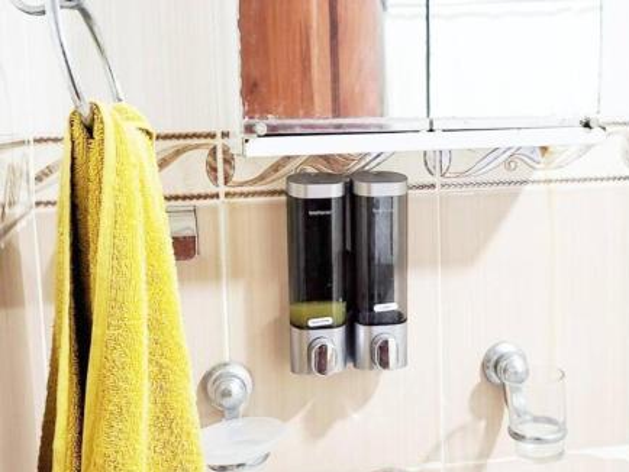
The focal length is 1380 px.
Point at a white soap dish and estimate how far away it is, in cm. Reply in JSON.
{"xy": [236, 429], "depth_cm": 147.3}
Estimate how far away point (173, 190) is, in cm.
147.2
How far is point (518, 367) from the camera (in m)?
1.56
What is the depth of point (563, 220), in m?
1.58
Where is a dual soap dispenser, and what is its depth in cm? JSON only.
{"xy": [347, 271], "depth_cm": 149.0}
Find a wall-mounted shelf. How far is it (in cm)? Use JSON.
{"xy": [421, 141], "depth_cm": 139.8}
